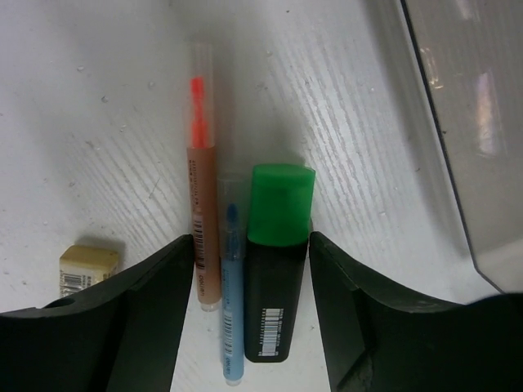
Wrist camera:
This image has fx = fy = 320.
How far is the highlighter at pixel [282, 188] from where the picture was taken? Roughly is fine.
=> Looks like 13 cm.
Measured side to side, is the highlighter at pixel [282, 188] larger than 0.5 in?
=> Yes.
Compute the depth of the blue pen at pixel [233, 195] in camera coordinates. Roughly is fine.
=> It's 14 cm away.
